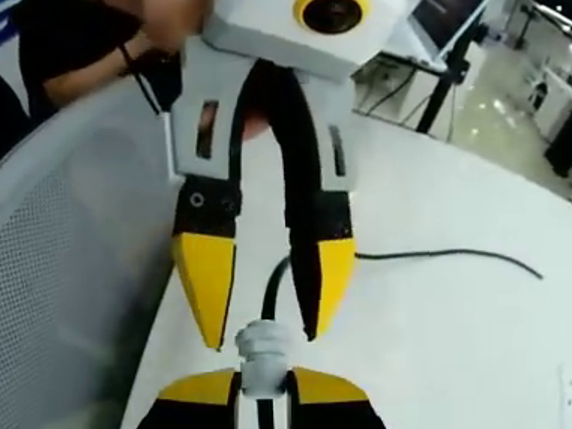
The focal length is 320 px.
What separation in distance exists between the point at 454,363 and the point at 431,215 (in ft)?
0.715

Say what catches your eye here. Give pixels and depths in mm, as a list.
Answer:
- gland (266,359): 109 mm

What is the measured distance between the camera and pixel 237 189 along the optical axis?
12.5cm

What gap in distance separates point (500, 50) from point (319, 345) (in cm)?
559.1

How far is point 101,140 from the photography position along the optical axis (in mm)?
246

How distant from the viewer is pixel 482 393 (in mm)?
277

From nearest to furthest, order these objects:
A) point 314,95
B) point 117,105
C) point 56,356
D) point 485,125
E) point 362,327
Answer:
point 314,95 → point 56,356 → point 117,105 → point 362,327 → point 485,125

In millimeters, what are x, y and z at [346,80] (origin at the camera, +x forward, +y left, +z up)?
(147, -31, 67)

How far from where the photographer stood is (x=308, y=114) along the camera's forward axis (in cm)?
14.2

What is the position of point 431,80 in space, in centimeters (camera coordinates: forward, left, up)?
(173.1, -93.6, 83.6)

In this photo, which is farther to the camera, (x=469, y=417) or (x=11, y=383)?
(x=469, y=417)

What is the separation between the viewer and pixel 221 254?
0.120 meters

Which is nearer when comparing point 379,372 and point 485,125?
point 379,372

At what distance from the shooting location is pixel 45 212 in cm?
20.3

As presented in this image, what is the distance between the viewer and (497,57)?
149.01 inches

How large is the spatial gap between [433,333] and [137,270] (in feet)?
1.080

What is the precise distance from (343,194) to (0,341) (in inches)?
10.02

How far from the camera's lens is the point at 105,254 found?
0.260 metres
